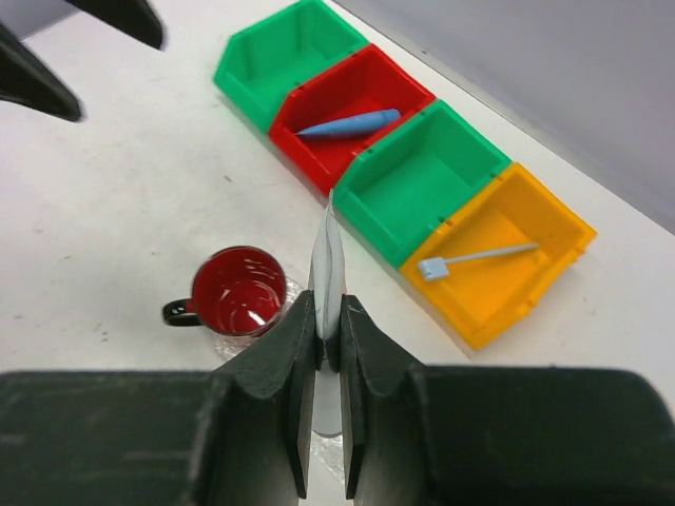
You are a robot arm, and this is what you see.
Tell me how far into the scene pixel (17,331) sits, measured from the camera. Answer in a sentence.
The estimated depth of pixel (17,331) from the camera is 444 mm.
Depth comparison between pixel (533,212) and pixel (102,39): which is farther? Answer in a sentence.
Of the pair pixel (533,212) and pixel (102,39), the one farther out is pixel (102,39).
Given pixel (500,175) and pixel (651,191), return the one farther from the camera. Answer in a sentence.
Between pixel (500,175) and pixel (651,191), the one lying at greater depth is pixel (651,191).
What distance separates pixel (651,191) from pixel (102,39)? Answer in a sentence.
Taking depth into account, pixel (651,191) and pixel (102,39) are 823 mm apart.
Please report the distance between the lens and pixel (75,263). Answer in a sentence.
Seen from the camera, pixel (75,263) lies at a depth of 479 mm.
What depth would a depth sensor at the camera report for pixel (203,341)? Answer in a sentence.
The distance between the lens and pixel (203,341) is 453 mm.
